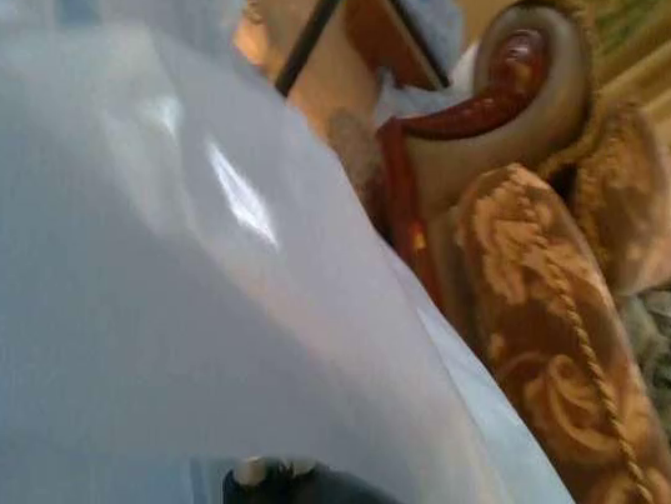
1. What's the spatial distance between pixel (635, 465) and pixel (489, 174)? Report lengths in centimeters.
46.4 centimeters.
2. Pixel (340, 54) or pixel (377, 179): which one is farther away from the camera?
Pixel (340, 54).
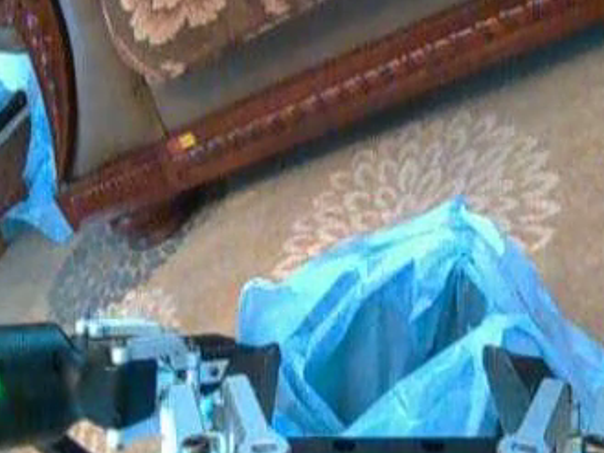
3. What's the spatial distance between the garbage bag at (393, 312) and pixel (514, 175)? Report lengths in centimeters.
49.8 centimeters.
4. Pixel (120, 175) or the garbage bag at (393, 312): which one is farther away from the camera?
Pixel (120, 175).
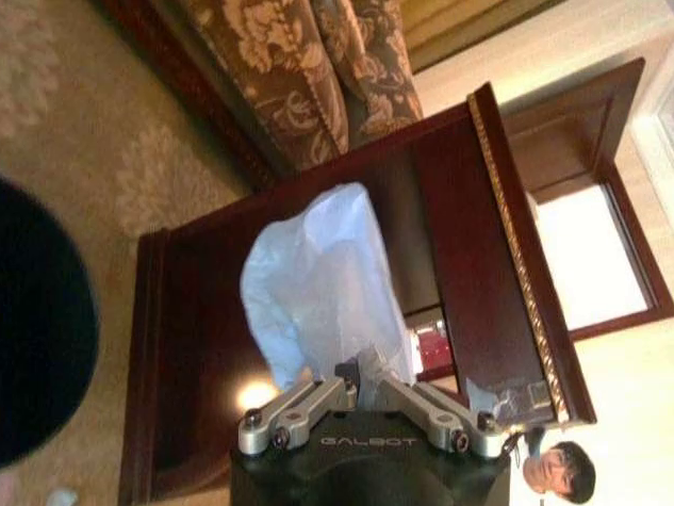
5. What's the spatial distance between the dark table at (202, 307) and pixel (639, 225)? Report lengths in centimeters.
313.9 centimeters.
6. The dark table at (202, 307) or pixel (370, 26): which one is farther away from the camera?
Pixel (370, 26).
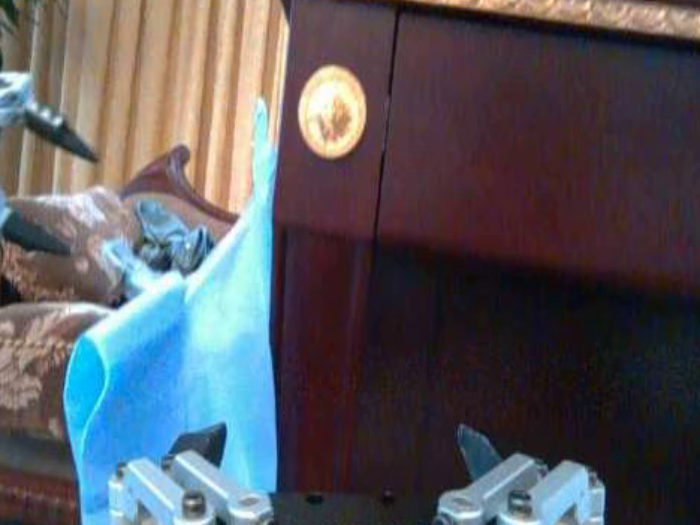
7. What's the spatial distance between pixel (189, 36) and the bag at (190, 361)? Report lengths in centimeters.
262.1 centimeters.
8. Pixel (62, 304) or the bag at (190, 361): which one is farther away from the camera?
Pixel (62, 304).
